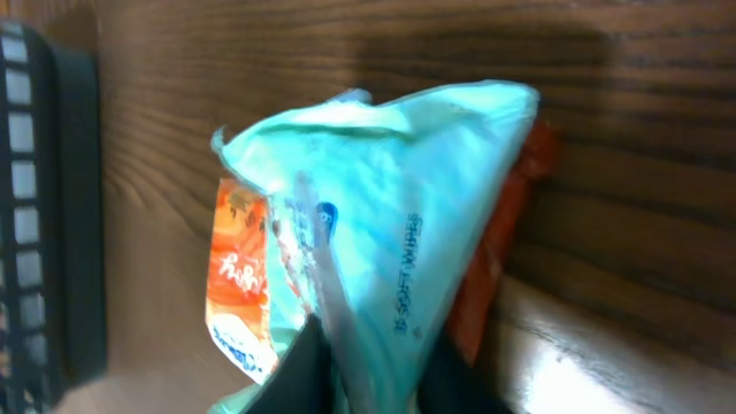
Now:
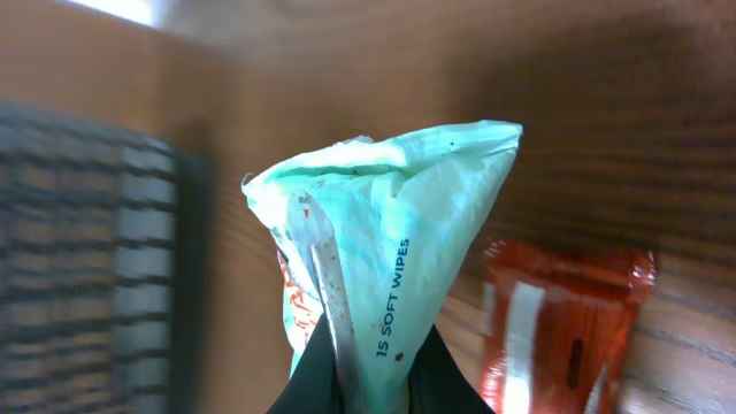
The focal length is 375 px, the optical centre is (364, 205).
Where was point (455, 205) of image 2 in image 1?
moved
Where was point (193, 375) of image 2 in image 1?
[96, 312]
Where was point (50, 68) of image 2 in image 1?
out of view
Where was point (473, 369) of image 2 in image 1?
hidden
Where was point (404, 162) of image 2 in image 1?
moved
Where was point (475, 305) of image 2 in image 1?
hidden
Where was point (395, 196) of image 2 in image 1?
moved
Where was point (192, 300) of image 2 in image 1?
[89, 229]
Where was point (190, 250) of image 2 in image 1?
[82, 171]
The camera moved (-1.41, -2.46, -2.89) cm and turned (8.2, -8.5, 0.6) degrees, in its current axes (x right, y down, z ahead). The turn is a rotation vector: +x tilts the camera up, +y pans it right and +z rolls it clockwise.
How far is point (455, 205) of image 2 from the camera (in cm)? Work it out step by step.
Match in image 1: it moved, so can't triangulate
Depth ≈ 7.6 cm
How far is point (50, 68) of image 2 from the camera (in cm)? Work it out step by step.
Match in image 1: out of view, so can't triangulate
Depth ≈ 53.1 cm
